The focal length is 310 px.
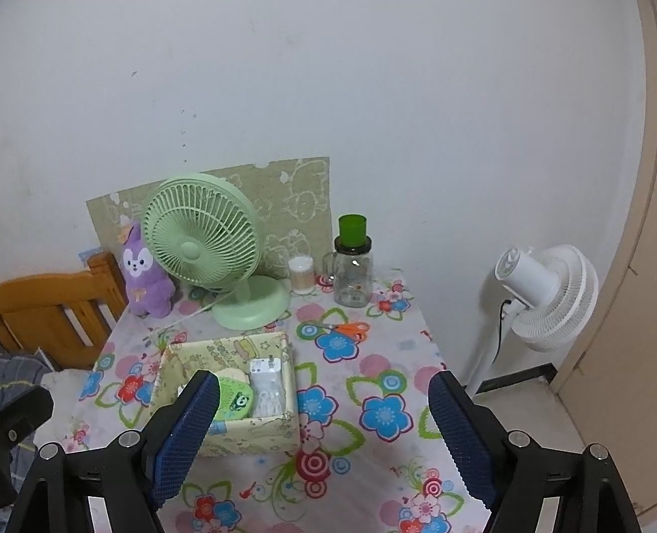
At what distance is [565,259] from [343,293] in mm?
574

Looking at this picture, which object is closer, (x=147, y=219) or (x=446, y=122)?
(x=147, y=219)

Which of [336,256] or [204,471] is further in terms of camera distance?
[336,256]

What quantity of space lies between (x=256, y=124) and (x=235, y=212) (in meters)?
0.243

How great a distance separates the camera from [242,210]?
44.1 centimetres

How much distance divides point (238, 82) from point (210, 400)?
603 millimetres

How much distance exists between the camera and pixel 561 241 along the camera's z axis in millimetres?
784

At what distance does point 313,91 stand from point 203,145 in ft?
0.810

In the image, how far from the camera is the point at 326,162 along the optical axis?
0.627 meters

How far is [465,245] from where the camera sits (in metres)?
0.764

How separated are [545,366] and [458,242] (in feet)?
3.229

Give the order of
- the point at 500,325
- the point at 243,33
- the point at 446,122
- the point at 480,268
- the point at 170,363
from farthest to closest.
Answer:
the point at 480,268 > the point at 500,325 > the point at 446,122 > the point at 243,33 > the point at 170,363

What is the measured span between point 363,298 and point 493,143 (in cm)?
48.4

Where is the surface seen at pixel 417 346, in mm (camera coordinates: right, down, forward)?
(164, 145, 539)

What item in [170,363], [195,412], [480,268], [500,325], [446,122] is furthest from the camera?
[480,268]

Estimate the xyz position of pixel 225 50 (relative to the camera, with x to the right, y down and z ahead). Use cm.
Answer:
(-19.4, -42.6, 47.1)

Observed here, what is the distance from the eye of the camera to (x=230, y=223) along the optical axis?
1.439 feet

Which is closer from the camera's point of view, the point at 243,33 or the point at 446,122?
the point at 243,33

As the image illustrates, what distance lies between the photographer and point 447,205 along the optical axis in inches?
27.53

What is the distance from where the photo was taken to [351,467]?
1.154 feet

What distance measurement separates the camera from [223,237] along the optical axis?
1.461ft

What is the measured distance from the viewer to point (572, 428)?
3.042ft

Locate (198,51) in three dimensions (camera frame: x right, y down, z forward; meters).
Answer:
(-0.250, -0.431, 0.462)
